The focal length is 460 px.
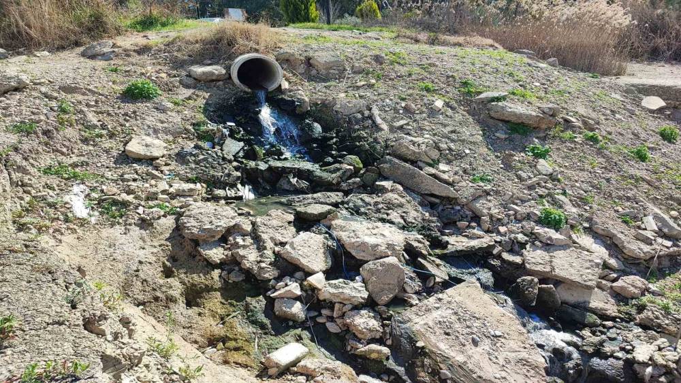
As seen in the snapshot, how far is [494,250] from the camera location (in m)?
5.53

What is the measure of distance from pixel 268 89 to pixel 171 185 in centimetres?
283

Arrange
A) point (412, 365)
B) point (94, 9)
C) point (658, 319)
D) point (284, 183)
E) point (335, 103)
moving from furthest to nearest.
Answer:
point (94, 9)
point (335, 103)
point (284, 183)
point (658, 319)
point (412, 365)

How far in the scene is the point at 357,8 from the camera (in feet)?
52.3

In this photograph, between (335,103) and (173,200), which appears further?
(335,103)

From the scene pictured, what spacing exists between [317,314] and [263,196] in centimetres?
216

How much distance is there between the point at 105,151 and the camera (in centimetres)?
580

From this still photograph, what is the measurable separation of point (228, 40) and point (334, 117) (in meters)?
2.68

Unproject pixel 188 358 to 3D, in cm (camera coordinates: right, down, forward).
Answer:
(-119, 132, 362)

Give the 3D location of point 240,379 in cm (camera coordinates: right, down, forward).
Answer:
(-79, 149, 364)

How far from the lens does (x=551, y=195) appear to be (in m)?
6.26

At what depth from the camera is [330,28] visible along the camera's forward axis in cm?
1223

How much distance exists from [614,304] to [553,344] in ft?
3.42

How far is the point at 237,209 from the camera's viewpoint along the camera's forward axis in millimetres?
5441

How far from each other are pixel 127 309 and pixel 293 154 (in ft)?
12.2

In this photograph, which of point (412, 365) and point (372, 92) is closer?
point (412, 365)

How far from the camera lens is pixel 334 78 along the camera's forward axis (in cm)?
820

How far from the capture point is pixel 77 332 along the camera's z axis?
3.27 m

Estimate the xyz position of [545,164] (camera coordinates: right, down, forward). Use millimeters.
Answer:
(2979, -397, 6684)

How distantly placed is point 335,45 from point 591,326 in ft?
21.7

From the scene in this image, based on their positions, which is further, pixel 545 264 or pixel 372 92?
pixel 372 92

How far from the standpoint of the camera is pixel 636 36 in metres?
12.5

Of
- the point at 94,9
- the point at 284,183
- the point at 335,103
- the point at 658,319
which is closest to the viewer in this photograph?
the point at 658,319
